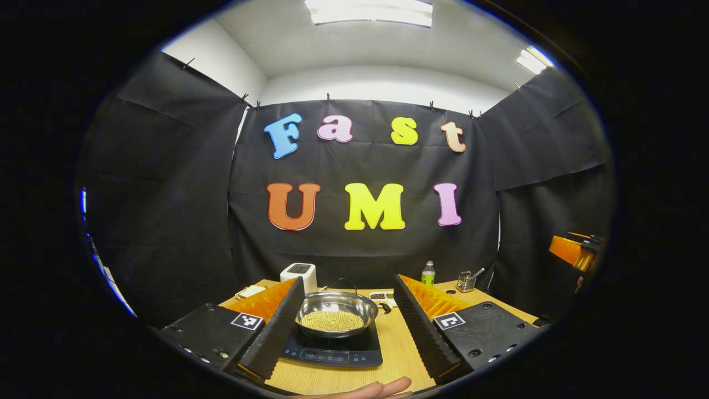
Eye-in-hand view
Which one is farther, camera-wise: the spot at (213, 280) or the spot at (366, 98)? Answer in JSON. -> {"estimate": "spot at (366, 98)"}
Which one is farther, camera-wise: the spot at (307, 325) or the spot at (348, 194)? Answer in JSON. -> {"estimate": "spot at (348, 194)"}
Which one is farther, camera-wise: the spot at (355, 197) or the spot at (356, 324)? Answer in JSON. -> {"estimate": "spot at (355, 197)"}
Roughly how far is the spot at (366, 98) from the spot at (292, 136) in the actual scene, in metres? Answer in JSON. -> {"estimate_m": 0.705}
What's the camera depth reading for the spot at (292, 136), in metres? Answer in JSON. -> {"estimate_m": 1.034}
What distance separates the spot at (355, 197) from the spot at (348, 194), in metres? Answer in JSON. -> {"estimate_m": 0.043}
